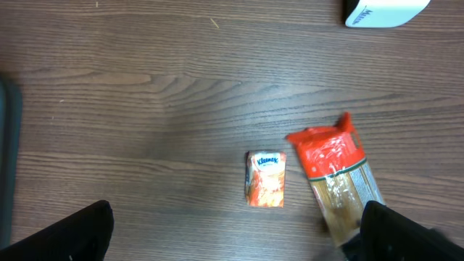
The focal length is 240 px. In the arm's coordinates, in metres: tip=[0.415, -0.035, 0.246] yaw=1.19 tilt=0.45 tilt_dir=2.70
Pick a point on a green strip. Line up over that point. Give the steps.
Green strip: pixel (363, 162)
Going straight down, the gripper lands at: (227, 153)
Error right in the picture ≈ 0.191 m
Error up in the picture ≈ -0.008 m
Picture right, in the arm's axes = (cos(yaw), sin(yaw)) = (cos(1.19), sin(1.19)) = (0.372, 0.928)
Picture up, in the arm's axes = (-sin(yaw), cos(yaw)) = (-0.928, 0.372)
Move = error right · picture right + error up · picture up = 0.191 · (0.372, 0.928) + (-0.008) · (-0.928, 0.372) = (0.078, 0.174) m
New position = tip + move = (0.415, -0.035) + (0.078, 0.174) = (0.493, 0.139) m
Distance to move = √(0.078² + 0.174²) = 0.191 m
Lined up before moving (within 0.02 m)? 0.191 ≥ 0.02, so no
